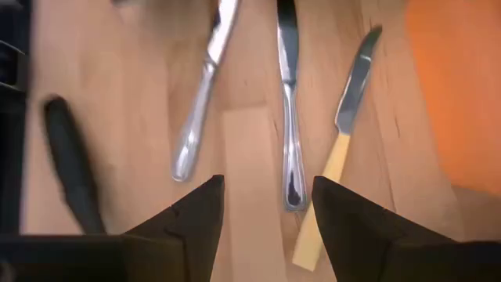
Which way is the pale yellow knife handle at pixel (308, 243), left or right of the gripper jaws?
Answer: Right.
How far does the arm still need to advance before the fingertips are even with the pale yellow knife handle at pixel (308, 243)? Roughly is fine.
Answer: 7 centimeters.
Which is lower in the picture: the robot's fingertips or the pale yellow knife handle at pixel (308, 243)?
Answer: The pale yellow knife handle at pixel (308, 243).
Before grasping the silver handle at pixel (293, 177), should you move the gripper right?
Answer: Yes.
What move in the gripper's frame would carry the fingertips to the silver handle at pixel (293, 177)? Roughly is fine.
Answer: Right 3 centimeters, down 5 centimeters, forward 10 centimeters.
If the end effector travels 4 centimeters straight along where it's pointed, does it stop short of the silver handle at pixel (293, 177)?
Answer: Yes.
